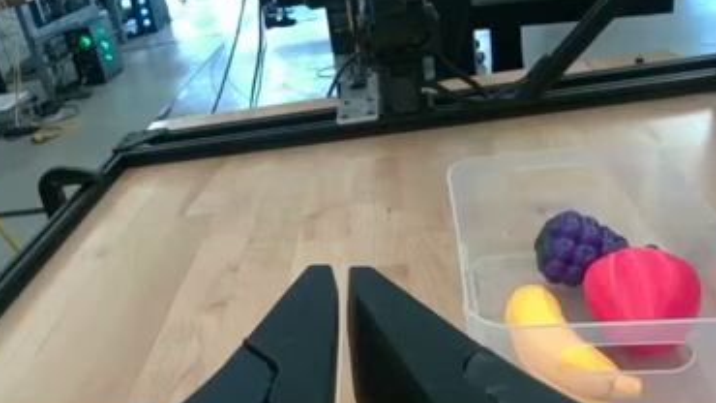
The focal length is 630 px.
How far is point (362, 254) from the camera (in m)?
0.515
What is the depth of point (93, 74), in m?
4.930
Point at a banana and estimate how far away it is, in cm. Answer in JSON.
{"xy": [560, 357], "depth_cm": 30.0}
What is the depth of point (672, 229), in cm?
41.2
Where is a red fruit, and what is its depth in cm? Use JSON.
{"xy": [641, 281], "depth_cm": 34.0}
